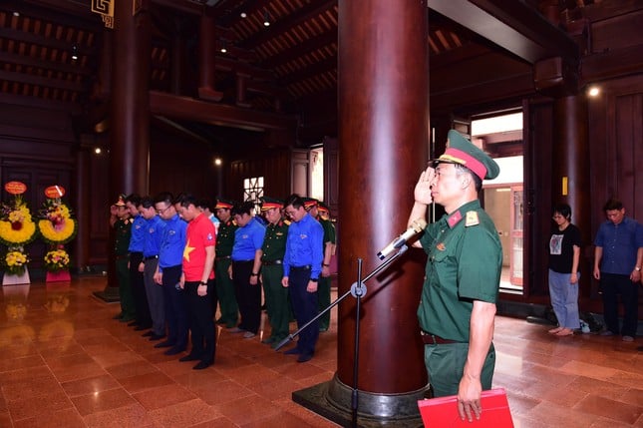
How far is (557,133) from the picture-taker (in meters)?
5.61

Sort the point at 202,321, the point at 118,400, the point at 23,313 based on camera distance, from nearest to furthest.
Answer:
the point at 118,400 < the point at 202,321 < the point at 23,313

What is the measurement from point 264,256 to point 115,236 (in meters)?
3.45

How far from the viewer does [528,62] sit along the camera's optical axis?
5.47 m

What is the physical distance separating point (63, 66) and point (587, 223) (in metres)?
9.62

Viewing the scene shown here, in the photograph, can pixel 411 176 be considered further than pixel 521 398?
No

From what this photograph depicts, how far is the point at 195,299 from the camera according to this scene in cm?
379

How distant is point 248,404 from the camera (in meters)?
3.07

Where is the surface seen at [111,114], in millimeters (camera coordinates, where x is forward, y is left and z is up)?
(7133, 3402, 1612)

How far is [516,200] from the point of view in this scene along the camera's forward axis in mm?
8539

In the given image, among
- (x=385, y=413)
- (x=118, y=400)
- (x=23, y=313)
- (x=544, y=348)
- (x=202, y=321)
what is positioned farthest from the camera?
(x=23, y=313)

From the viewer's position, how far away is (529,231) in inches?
239

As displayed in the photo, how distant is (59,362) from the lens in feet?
13.0

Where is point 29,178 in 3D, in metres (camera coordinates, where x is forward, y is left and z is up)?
(9.68, 6.41, 0.79)

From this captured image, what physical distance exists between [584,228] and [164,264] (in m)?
4.91

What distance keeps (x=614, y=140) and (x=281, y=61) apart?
6008mm

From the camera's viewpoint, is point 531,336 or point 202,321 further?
point 531,336

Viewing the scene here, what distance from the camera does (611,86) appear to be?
5395 mm

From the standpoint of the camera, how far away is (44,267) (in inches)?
357

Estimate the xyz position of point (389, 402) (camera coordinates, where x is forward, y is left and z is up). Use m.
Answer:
(2.66, -0.41, -1.13)

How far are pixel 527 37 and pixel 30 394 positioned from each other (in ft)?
18.0

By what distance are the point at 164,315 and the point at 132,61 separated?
4.39 meters

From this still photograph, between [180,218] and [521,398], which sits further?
[180,218]
